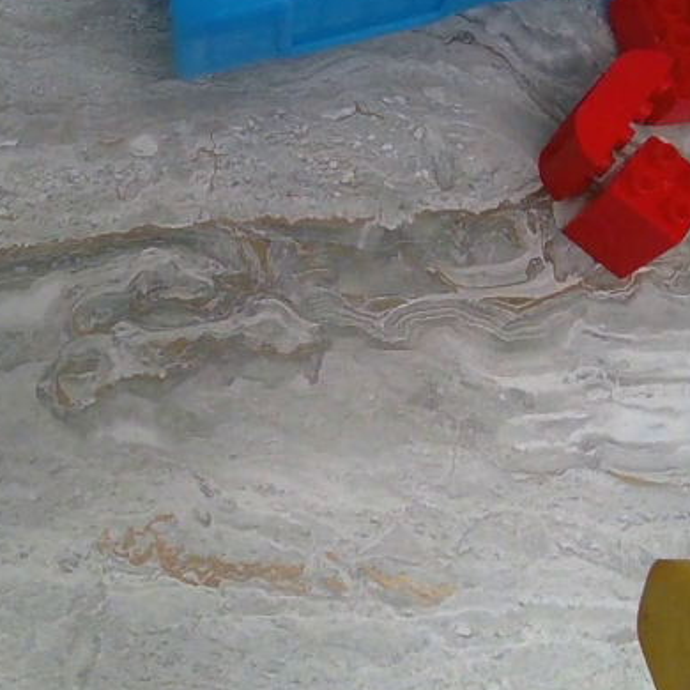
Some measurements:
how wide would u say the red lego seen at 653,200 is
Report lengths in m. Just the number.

0.032

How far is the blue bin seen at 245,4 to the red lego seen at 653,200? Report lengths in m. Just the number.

0.162

